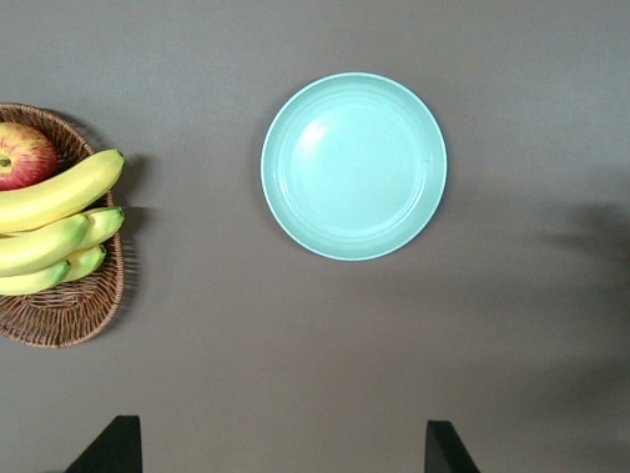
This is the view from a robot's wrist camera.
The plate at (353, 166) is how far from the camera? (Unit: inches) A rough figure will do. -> 21
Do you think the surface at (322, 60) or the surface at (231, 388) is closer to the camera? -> surface at (322, 60)
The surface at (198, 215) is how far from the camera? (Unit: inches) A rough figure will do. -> 22
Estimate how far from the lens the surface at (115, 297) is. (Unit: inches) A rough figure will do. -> 22
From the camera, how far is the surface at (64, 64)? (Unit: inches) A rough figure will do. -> 21
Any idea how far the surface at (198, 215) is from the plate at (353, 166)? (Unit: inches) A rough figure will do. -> 7
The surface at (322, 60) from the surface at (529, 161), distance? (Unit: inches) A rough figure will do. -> 10
